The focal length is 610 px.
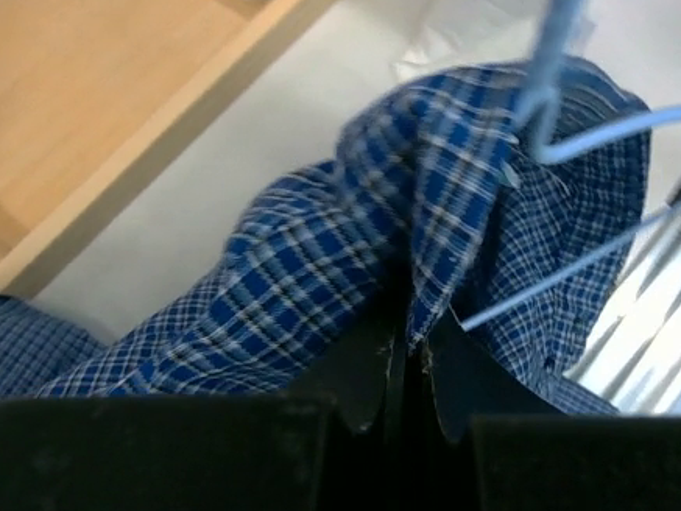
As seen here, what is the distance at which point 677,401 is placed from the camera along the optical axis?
46.9 centimetres

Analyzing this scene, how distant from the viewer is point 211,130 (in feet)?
1.675

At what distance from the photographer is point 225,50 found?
464 millimetres

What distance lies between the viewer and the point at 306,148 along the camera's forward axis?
19.92 inches

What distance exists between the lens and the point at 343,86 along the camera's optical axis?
1.677 feet

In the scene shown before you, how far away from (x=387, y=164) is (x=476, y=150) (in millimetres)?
23

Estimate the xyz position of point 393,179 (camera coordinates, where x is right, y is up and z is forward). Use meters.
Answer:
(0.012, 0.016, 0.130)

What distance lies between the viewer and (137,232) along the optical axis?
1.647ft

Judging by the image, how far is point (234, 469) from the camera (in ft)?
0.112

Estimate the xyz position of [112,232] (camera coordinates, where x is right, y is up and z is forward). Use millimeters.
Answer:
(-179, 19, 503)

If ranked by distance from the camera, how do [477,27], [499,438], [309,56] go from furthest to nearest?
[309,56] > [477,27] > [499,438]

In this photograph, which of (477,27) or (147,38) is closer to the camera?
(477,27)

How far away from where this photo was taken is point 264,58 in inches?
19.48

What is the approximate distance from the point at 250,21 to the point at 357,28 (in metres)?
0.091

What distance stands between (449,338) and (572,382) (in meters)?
0.406

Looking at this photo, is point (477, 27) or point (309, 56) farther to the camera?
point (309, 56)

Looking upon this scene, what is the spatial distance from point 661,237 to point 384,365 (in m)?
0.476

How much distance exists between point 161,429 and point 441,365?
0.200ft

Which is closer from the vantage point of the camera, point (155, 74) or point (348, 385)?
point (348, 385)

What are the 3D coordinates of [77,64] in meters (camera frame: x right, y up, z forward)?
(-0.216, 0.158, 0.516)

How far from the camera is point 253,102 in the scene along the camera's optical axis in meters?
0.512

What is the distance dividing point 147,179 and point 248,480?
493 mm

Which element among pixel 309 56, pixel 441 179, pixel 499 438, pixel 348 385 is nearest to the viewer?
pixel 499 438
